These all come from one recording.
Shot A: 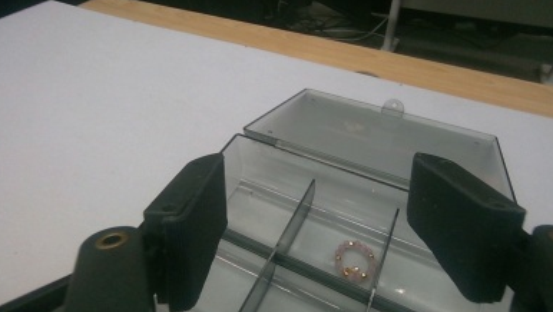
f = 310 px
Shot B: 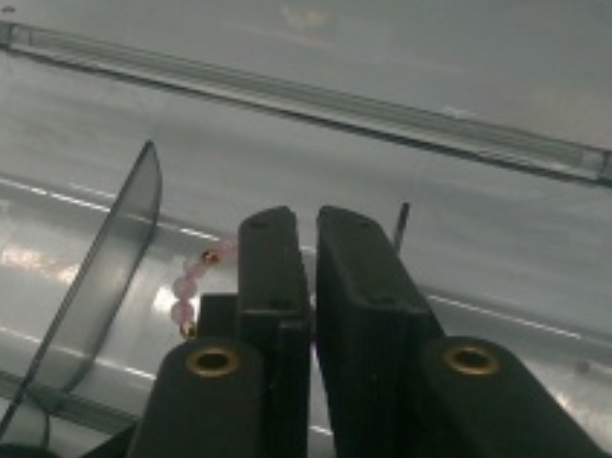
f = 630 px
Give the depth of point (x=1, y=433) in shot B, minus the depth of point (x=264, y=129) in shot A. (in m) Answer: -0.162 meters.
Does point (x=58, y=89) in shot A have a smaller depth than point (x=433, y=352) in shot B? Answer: No.
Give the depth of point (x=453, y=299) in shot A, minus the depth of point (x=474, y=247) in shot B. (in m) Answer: 0.033 meters.
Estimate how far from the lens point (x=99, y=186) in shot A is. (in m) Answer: 0.250 meters.
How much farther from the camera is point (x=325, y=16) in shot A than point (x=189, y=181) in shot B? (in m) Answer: 1.767 meters.
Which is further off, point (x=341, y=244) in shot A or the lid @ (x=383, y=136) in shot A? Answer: The lid @ (x=383, y=136) in shot A.
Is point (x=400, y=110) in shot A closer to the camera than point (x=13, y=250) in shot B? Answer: No.
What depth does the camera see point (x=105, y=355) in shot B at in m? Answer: 0.131 meters.
